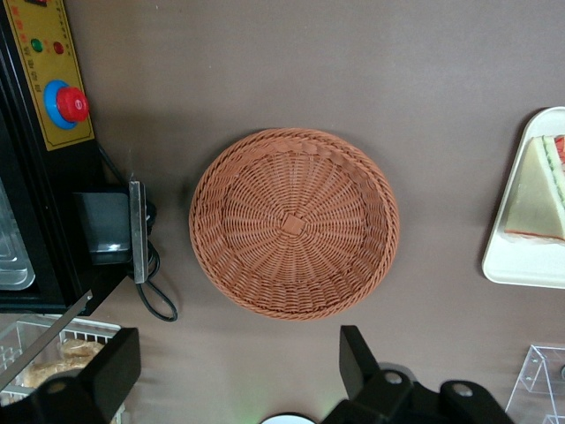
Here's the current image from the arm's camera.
Question: Is the sandwich at pixel (537, 197) further away from the camera than the tray at pixel (521, 269)? True or false?
Answer: false

Question: As seen in the photo, which lies farther from the camera: the spot at pixel (123, 319) or the basket at pixel (294, 223)? Tell me briefly.
Answer: The spot at pixel (123, 319) is further.

Question: Along the viewing direction, how far away is the spot at pixel (145, 298)? Tell me briefly.
Answer: Somewhere near 24 in.

Question: Between the spot at pixel (415, 175) and the spot at pixel (335, 322), what's closest to the camera? Tell me briefly.
Answer: That's the spot at pixel (415, 175).

